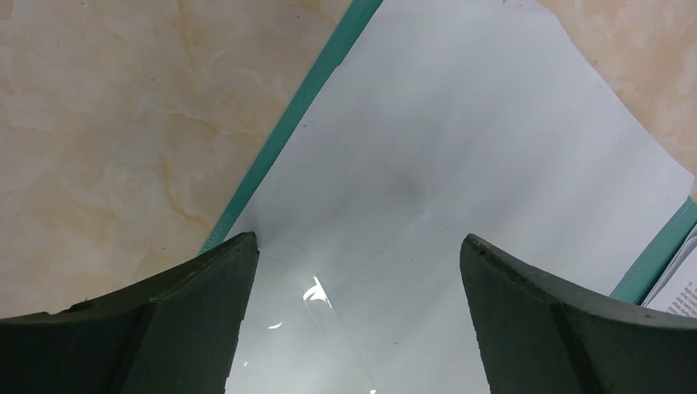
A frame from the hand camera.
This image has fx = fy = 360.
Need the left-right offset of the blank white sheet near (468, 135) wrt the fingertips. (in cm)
right by 5.5 centimetres
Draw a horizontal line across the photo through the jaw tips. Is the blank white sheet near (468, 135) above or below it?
above
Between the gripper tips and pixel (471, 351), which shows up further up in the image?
the gripper tips
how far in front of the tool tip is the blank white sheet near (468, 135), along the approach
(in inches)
2.0 inches
